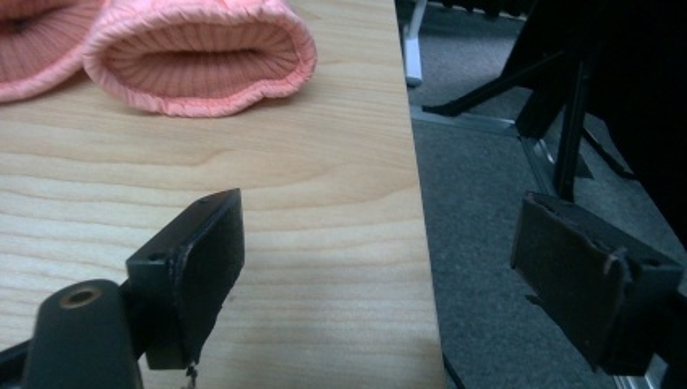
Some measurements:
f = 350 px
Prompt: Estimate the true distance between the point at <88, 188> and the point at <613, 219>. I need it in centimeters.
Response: Close to 127.7 cm.

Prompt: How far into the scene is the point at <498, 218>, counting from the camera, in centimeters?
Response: Roughly 97.9 cm.

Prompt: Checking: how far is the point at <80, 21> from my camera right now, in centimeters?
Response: It's about 17.0 cm away.

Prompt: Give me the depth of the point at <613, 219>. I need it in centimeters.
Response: I'd say 103.5 cm.

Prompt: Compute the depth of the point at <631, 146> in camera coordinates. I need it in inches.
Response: Its depth is about 36.8 in.

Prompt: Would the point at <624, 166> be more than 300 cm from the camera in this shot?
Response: No.

